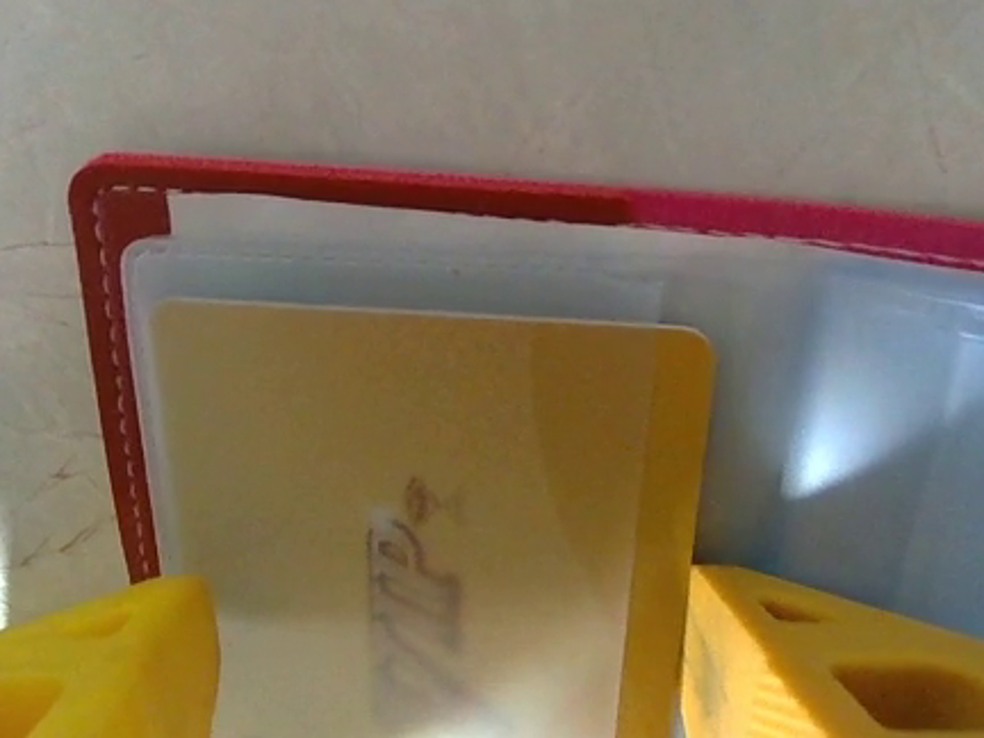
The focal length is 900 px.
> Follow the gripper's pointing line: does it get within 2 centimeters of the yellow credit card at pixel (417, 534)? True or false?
true
